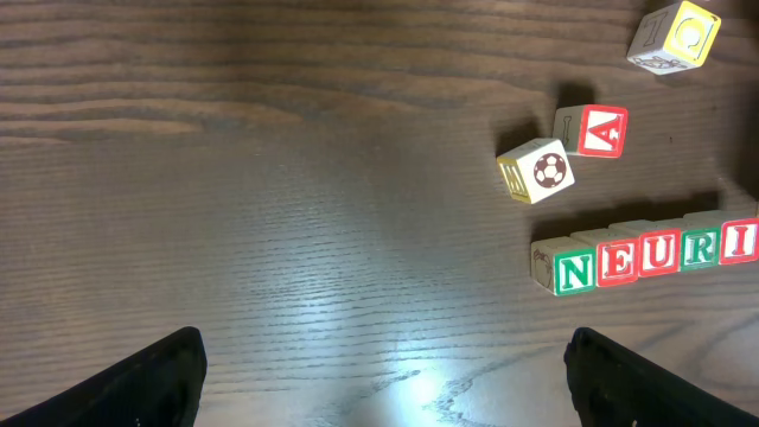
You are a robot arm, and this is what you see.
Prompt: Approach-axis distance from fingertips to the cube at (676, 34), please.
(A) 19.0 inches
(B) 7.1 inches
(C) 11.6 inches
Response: B

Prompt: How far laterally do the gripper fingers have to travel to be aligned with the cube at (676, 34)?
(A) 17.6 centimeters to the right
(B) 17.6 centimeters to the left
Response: A

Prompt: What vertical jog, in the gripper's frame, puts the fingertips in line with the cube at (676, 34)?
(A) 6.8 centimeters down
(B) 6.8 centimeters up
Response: B

